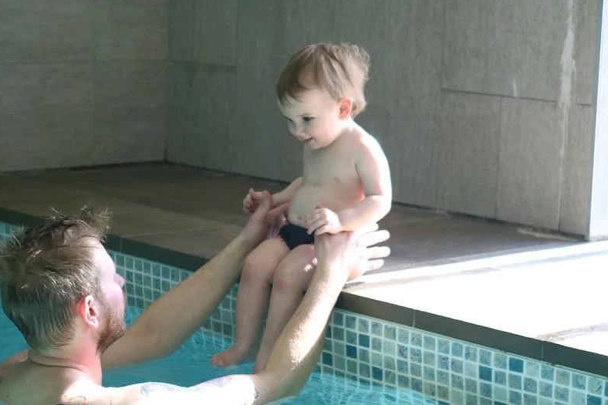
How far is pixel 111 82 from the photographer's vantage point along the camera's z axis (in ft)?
24.1

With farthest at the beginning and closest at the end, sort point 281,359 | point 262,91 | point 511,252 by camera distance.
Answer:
1. point 262,91
2. point 511,252
3. point 281,359

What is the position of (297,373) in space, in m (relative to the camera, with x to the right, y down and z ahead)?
(-0.02, 0.57, 3.44)

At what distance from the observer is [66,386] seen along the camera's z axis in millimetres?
2699

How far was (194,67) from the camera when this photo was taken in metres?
7.36

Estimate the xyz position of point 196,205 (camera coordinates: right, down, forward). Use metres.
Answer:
(-0.61, 0.02, 5.83)

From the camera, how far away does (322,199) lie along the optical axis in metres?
3.94

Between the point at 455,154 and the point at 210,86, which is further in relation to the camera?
the point at 210,86

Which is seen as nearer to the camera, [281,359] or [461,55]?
[281,359]

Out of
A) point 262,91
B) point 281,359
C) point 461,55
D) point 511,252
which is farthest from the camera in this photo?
point 262,91

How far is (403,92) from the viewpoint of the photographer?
19.7 feet

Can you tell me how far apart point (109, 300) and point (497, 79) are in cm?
333

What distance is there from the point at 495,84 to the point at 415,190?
2.72 ft

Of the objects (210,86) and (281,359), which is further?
(210,86)

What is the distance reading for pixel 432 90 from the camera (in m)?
5.87

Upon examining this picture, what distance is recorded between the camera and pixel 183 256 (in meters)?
4.51

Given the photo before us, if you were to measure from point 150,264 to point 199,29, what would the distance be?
3.00m

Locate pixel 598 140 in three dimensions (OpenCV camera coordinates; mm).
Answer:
(1446, -307, 5089)

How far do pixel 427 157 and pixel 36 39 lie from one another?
2832 millimetres

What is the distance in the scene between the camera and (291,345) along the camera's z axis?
3.43 meters

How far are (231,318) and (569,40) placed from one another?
7.41 ft

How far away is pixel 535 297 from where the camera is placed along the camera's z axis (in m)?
3.85

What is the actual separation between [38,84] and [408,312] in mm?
4215
